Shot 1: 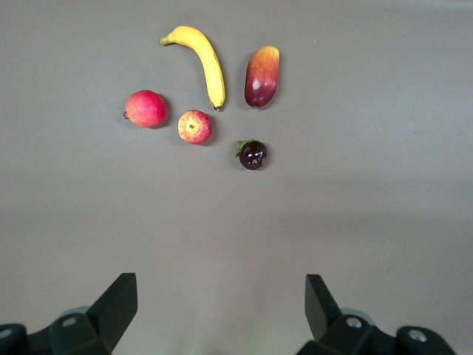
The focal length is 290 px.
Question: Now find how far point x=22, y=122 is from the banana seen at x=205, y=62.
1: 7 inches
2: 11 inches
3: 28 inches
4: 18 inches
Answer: 4: 18 inches

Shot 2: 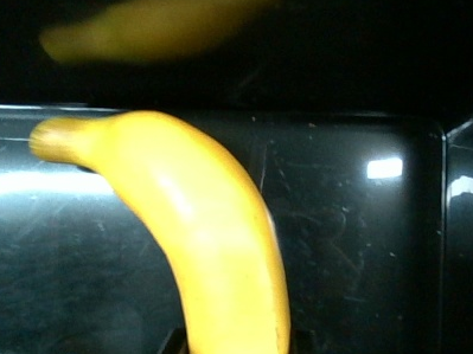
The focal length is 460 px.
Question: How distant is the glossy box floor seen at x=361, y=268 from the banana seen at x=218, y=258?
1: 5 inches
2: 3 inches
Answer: 2: 3 inches

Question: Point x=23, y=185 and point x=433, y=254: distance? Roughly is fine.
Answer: 7 inches.

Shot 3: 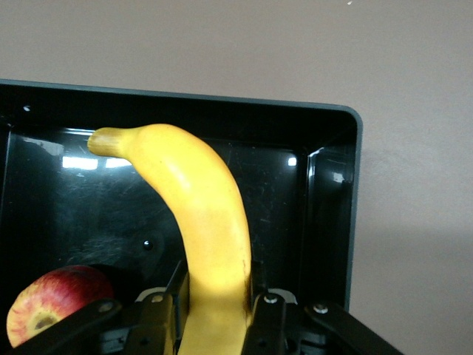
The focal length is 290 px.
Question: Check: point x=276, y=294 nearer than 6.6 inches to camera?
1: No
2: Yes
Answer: 2: Yes

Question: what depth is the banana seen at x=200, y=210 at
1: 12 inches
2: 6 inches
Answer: 2: 6 inches

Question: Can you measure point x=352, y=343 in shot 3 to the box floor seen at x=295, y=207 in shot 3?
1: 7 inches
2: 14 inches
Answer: 1: 7 inches

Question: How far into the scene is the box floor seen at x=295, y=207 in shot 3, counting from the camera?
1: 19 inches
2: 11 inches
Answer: 2: 11 inches

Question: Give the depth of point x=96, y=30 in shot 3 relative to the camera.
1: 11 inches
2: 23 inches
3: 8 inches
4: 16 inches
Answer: 1: 11 inches

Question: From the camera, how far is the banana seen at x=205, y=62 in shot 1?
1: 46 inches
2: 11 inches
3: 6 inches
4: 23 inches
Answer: 4: 23 inches

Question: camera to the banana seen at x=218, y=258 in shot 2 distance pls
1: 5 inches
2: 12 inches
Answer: 1: 5 inches

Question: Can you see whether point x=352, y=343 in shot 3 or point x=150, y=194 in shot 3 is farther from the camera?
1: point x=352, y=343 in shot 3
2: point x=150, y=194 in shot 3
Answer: 2: point x=150, y=194 in shot 3

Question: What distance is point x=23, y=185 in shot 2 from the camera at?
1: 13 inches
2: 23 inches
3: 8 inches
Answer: 3: 8 inches

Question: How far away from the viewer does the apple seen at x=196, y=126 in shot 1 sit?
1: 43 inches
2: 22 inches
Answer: 2: 22 inches

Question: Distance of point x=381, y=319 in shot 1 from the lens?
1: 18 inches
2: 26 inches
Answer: 2: 26 inches

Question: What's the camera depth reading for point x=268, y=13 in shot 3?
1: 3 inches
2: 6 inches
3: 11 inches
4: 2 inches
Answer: 3: 11 inches

